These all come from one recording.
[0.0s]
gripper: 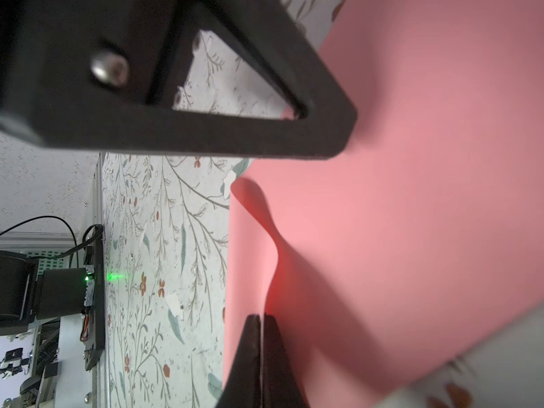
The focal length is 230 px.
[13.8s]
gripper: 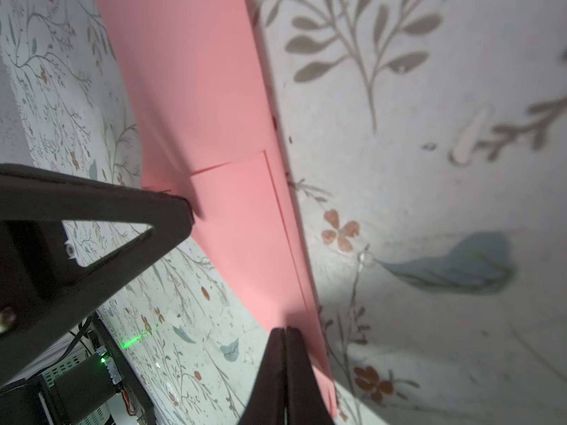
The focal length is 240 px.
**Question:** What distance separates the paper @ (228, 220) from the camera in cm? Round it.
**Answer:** Maybe 10 centimeters.

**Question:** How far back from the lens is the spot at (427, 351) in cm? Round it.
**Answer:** I'd estimate 6 centimeters.

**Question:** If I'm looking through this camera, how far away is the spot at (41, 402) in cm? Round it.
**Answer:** Close to 28 centimeters.

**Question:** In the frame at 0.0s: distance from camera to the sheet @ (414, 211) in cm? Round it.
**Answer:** Roughly 7 centimeters.

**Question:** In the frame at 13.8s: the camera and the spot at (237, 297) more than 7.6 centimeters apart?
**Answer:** yep

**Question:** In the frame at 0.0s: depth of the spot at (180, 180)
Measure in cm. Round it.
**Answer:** Estimated at 18 centimeters.

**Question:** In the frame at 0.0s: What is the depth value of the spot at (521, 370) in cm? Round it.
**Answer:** Depth: 5 centimeters.

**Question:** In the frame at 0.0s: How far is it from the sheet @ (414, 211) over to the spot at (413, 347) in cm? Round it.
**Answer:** Approximately 3 centimeters.

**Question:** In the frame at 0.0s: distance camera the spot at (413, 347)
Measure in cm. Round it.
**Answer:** Maybe 6 centimeters.

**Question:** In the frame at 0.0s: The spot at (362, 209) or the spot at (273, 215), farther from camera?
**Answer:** The spot at (273, 215) is the more distant one.

